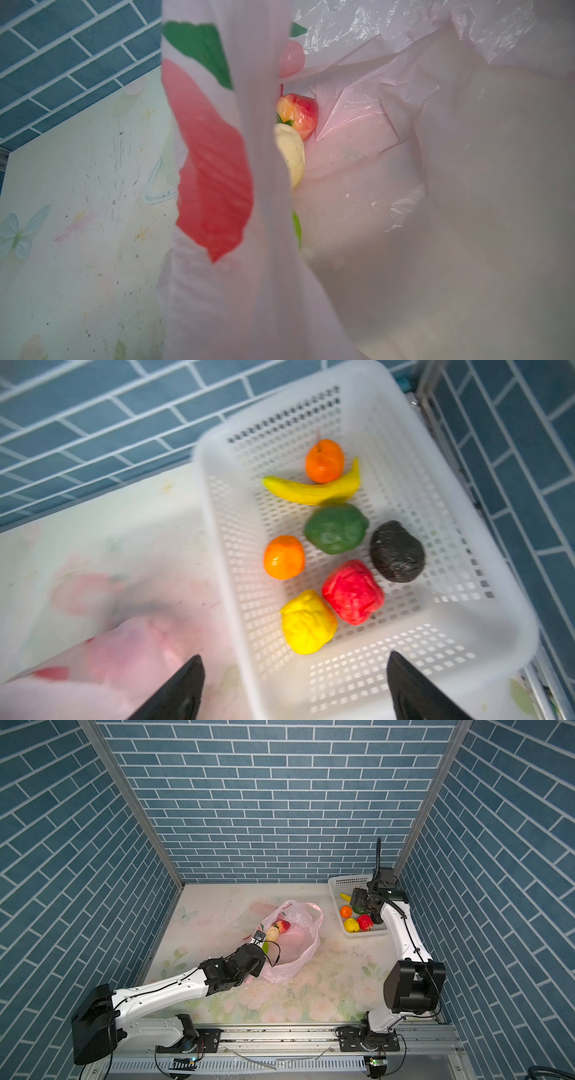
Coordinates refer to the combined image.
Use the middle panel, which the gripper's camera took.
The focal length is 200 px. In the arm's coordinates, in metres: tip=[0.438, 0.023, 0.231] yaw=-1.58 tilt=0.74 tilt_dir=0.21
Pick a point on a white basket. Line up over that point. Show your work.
White basket: at (233, 525)
Going straight down, the gripper lands at: (314, 626)
Offset right in the picture ~ -0.107 m
Offset up in the picture ~ 0.122 m
Picture right, in the arm's axes = (cos(yaw), sin(yaw)) = (cos(-1.58), sin(-1.58)) = (-0.009, -1.000)
Picture up, in the arm's axes = (-sin(yaw), cos(yaw)) = (1.000, -0.009)
Move = offset right * picture right + offset up * picture up = -0.107 * (-0.009, -1.000) + 0.122 * (1.000, -0.009) = (0.123, 0.106) m
Goal = tip + move = (0.438, 0.023) + (0.123, 0.106) = (0.561, 0.129) m
Length of the move = sqrt(0.123**2 + 0.106**2) = 0.162 m
Already lined up (within 0.02 m)? 0.162 >= 0.02, so no
